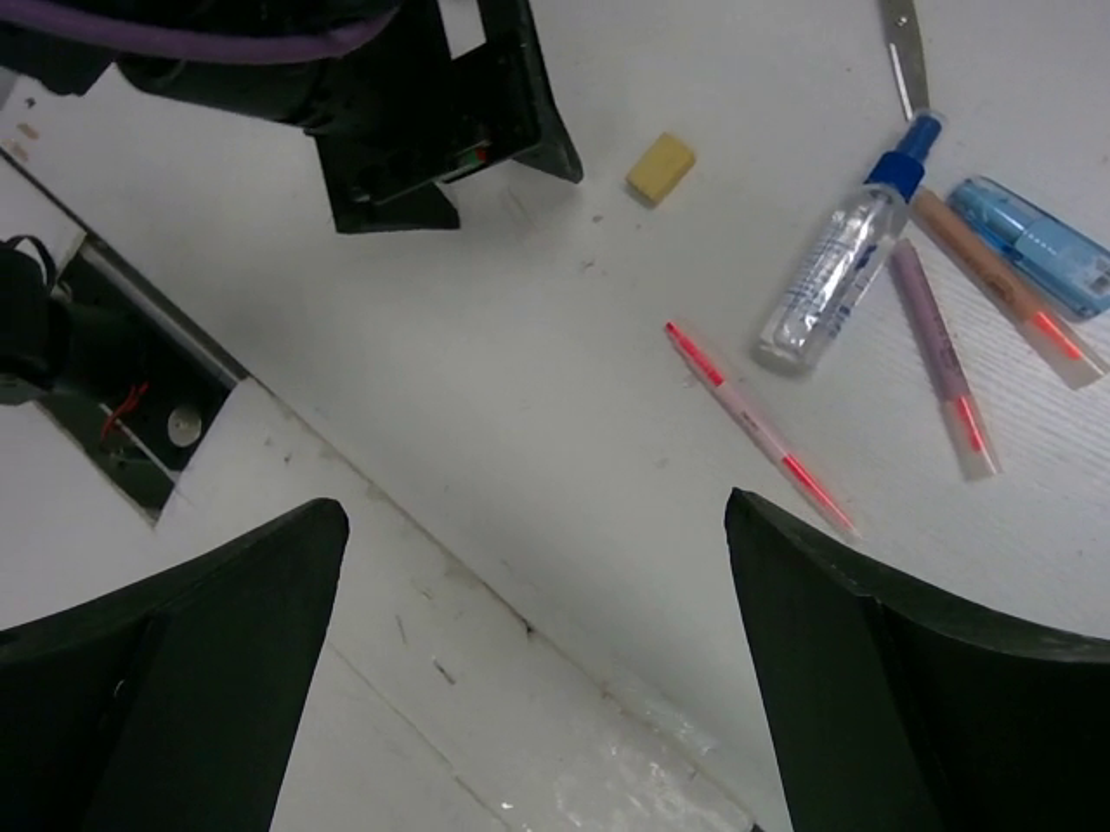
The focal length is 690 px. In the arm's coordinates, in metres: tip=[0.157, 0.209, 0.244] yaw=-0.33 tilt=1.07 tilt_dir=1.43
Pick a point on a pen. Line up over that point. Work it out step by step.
Pen: at (758, 425)
Going straight down, the gripper lands at: (692, 520)
Gap right in the image ≈ 0.037 m
Gap up in the image ≈ 0.046 m
Image right, in the arm's axes = (cos(yaw), sin(yaw)) = (cos(-0.33), sin(-0.33)) = (0.946, -0.324)
Image up, in the arm's axes = (-sin(yaw), cos(yaw)) = (0.324, 0.946)
Move = gap right · image right + gap up · image up = 0.037 · (0.946, -0.324) + 0.046 · (0.324, 0.946) = (0.050, 0.032) m
Goal = tip + move = (0.157, 0.209) + (0.050, 0.032) = (0.207, 0.241) m
Distance to move = √(0.050² + 0.032²) = 0.059 m
Lined up before the move (within 0.02 m)? 0.059 ≥ 0.02, so no
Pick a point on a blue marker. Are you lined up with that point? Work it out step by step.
Blue marker: at (1051, 248)
Going straight down, the gripper lands at: (692, 520)
Gap right in the image ≈ 0.169 m
Gap up in the image ≈ 0.116 m
Image right, in the arm's axes = (cos(yaw), sin(yaw)) = (cos(-0.33), sin(-0.33)) = (0.946, -0.324)
Image up, in the arm's axes = (-sin(yaw), cos(yaw)) = (0.324, 0.946)
Move = gap right · image right + gap up · image up = 0.169 · (0.946, -0.324) + 0.116 · (0.324, 0.946) = (0.197, 0.055) m
Goal = tip + move = (0.157, 0.209) + (0.197, 0.055) = (0.354, 0.264) m
Distance to move = √(0.197² + 0.055²) = 0.205 m
Lined up (within 0.02 m)? 0.205 ≥ 0.02, so no
